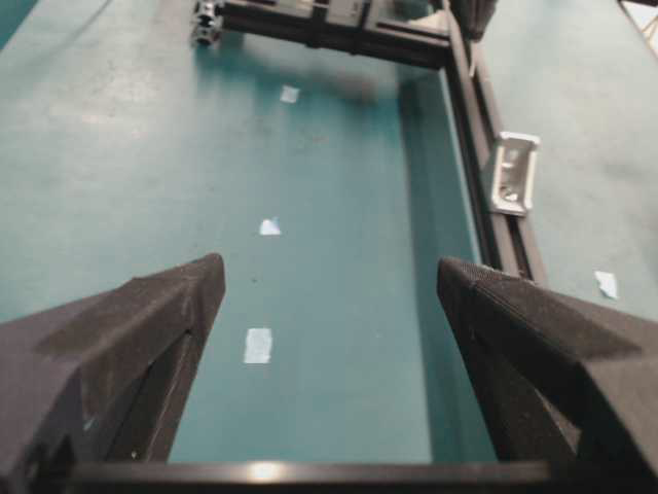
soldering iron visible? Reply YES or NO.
NO.
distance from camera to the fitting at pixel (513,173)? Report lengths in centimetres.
31.9
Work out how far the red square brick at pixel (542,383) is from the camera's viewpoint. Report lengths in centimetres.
Not in view.
